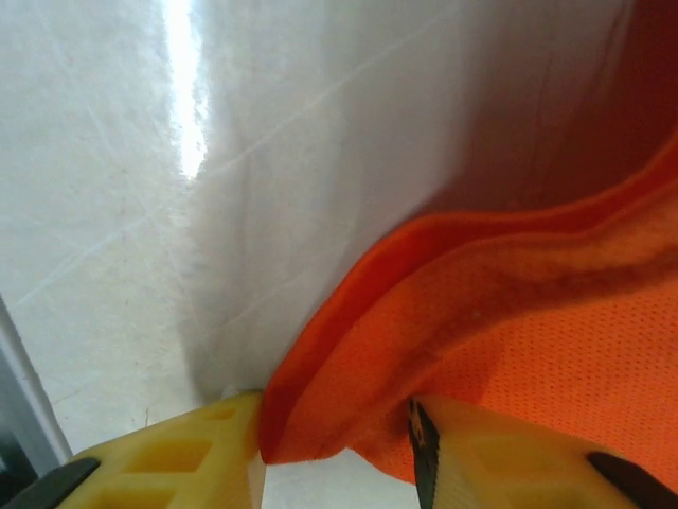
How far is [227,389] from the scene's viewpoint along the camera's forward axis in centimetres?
9.3

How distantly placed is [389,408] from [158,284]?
0.05m

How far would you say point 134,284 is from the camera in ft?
0.25

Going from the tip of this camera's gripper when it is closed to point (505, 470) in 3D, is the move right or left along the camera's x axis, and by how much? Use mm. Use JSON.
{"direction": "right", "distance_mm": 24}

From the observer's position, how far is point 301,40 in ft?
0.17

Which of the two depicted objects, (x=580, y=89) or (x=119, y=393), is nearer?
(x=580, y=89)

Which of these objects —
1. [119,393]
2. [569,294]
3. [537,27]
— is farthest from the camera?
[119,393]

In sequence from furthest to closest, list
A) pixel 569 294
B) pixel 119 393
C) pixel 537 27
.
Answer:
pixel 119 393, pixel 569 294, pixel 537 27

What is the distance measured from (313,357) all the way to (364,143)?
1.74 inches

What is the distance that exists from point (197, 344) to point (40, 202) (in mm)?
38

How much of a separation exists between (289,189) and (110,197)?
2.9 centimetres

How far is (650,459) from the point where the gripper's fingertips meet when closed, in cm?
7.7

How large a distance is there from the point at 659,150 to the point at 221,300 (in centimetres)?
7.5

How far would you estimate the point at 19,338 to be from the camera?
8.5cm

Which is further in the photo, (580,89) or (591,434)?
(591,434)

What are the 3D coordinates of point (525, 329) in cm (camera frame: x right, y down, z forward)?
(3.6, 1.4, 7.7)

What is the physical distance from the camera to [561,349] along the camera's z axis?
0.258 ft

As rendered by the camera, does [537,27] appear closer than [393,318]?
Yes

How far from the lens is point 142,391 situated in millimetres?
94

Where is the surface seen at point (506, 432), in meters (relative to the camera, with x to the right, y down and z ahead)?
(0.030, 0.030, 0.071)

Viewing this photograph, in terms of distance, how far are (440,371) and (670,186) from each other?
1.95 inches

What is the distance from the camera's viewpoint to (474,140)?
0.197 ft

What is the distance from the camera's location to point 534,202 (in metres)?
0.07

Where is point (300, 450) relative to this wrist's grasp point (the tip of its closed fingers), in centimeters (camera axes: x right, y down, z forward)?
(-0.9, 0.9, 0.1)

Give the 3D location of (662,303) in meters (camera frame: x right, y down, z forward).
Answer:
(0.057, 0.008, 0.072)

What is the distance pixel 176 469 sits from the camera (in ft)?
0.23
